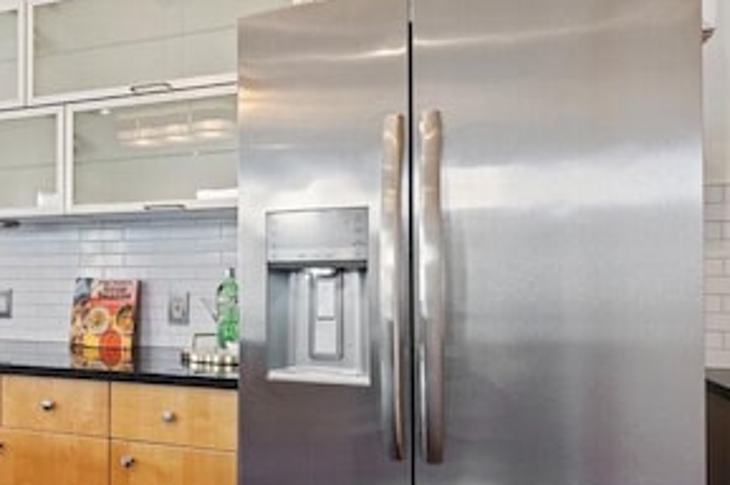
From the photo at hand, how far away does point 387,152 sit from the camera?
1754mm

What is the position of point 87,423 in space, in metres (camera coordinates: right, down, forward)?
(-0.79, 0.52, 2.06)

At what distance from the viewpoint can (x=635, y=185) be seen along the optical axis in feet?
5.53

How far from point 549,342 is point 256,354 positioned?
0.66m

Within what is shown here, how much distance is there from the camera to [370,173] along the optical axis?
5.89ft

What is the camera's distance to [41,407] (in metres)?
2.09

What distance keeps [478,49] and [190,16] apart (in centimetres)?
112

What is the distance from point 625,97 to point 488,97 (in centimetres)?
26

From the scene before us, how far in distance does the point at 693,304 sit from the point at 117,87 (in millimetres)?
1801

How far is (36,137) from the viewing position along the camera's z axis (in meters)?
2.58

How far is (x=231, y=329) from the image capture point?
2434 millimetres

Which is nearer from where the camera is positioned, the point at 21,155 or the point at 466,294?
the point at 466,294

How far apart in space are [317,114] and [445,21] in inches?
13.7

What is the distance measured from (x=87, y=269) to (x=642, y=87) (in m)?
2.00

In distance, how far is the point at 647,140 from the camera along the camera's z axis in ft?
5.53

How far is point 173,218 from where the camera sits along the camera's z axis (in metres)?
2.69

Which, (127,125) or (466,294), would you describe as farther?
(127,125)

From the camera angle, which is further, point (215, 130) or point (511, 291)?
point (215, 130)

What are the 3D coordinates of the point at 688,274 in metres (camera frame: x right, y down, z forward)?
(0.62, 0.07, 1.66)

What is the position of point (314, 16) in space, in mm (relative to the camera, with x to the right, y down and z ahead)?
(-132, -543, 1870)

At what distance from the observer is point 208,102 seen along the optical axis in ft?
7.93
